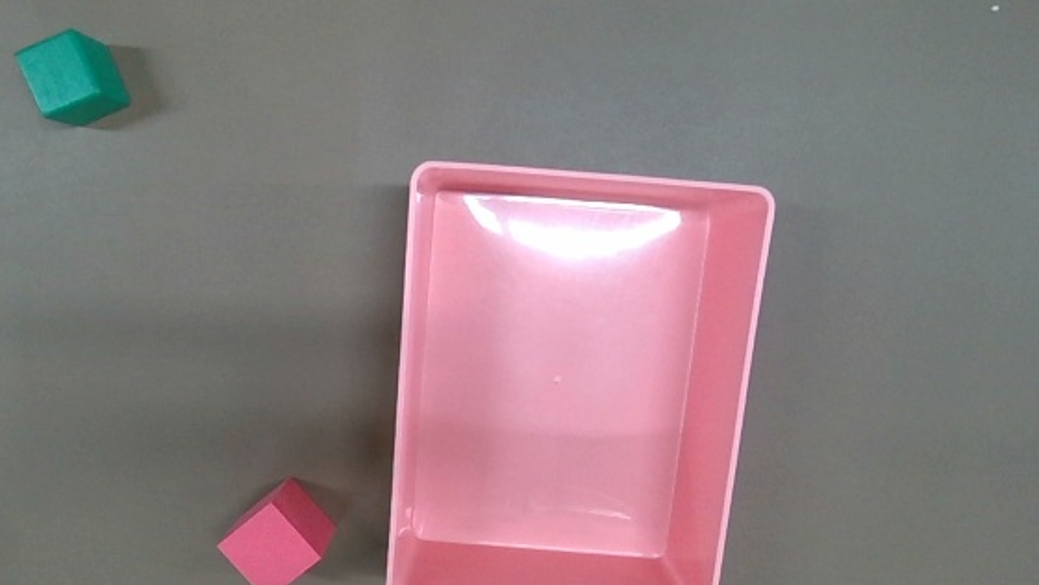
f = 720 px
Prompt: Can you estimate how wide the red cube at [275, 537] actually is?
Response: Approximately 9 cm.

Prompt: The green cube at [73, 76] width?
Response: About 6 cm across.

Prompt: Camera distance of the red cube at [275, 537]?
Response: 56 cm, roughly.

